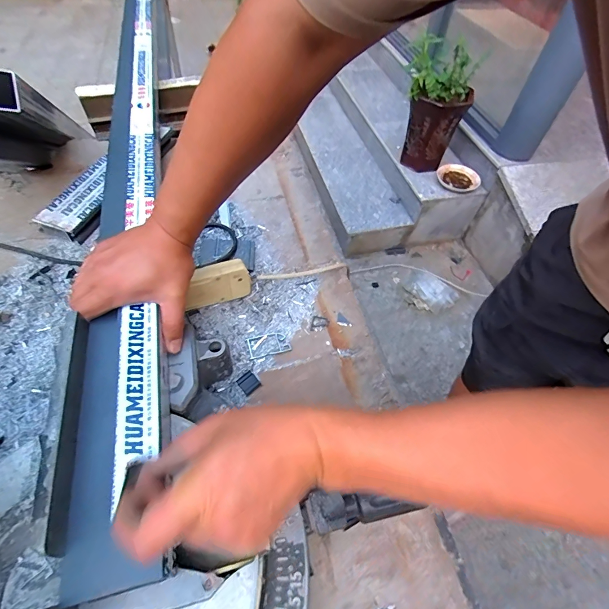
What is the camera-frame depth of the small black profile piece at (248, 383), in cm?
48.9
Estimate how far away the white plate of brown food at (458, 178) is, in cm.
152.1
